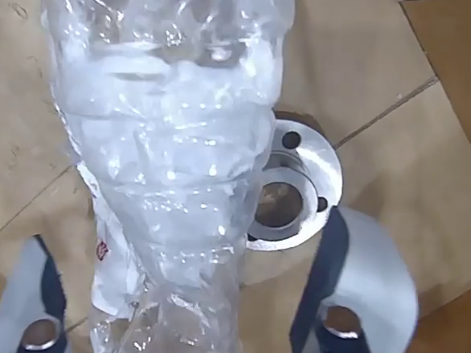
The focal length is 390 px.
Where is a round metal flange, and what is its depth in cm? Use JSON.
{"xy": [303, 169], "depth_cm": 14.7}
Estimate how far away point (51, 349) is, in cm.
8.6
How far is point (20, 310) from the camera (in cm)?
9.7
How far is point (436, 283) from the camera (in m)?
0.19
